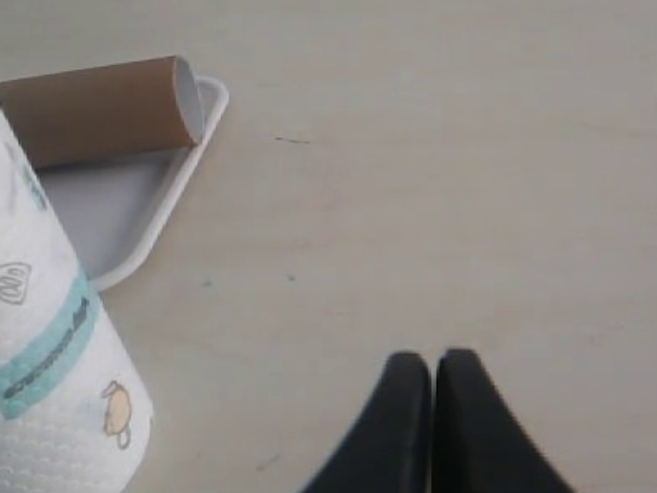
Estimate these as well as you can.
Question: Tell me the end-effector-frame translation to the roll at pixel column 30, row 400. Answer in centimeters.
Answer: You'd move 12.4 cm to the left, 7.8 cm down and 11.6 cm forward.

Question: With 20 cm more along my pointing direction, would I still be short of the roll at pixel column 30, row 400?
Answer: No

